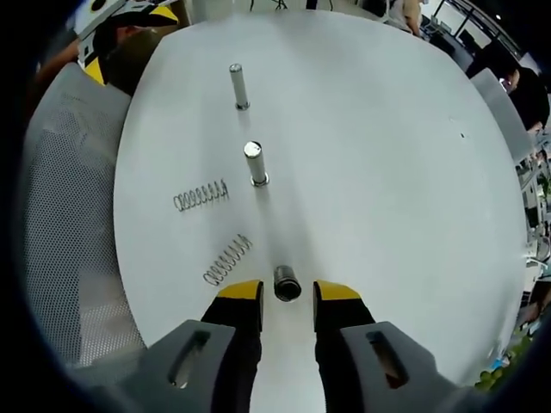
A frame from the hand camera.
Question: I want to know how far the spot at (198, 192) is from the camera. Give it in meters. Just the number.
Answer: 0.162

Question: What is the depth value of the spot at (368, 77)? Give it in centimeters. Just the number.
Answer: 21.4

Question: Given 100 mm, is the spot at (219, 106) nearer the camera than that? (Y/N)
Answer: N.

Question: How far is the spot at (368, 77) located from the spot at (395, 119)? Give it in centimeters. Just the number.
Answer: 8.7

